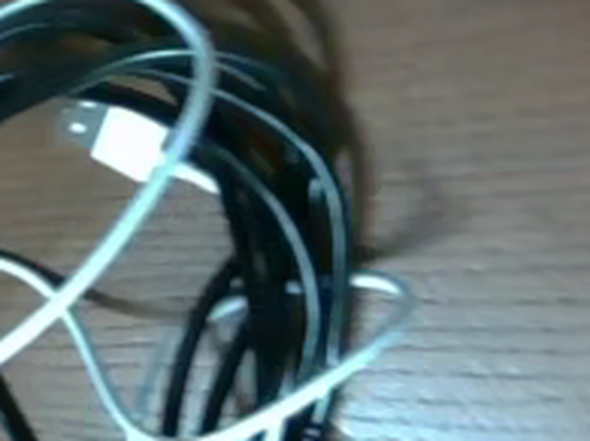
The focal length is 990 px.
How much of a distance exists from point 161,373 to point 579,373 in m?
0.088

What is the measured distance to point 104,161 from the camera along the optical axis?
0.729 feet

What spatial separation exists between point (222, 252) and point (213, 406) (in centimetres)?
3.4

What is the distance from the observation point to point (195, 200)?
0.220 meters

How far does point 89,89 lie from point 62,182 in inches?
1.00

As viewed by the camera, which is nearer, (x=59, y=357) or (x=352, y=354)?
(x=352, y=354)

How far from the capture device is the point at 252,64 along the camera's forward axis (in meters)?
0.205

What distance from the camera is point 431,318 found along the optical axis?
8.35 inches

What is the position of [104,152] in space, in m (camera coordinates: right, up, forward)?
(-0.043, 0.015, 0.220)

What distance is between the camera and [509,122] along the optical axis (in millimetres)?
204

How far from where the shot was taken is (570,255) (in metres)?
0.205

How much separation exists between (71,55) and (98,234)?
0.041m

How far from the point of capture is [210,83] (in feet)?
0.637

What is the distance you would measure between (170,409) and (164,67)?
0.251 ft

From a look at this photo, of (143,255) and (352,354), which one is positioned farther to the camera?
(143,255)

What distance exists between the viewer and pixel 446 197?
20.8 cm

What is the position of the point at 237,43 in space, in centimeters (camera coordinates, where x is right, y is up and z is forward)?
(-1.3, 3.7, 21.3)

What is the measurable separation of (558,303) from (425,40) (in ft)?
0.189

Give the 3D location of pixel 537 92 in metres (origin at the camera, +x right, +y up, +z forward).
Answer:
(0.043, 0.023, 0.202)

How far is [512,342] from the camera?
20.9 centimetres
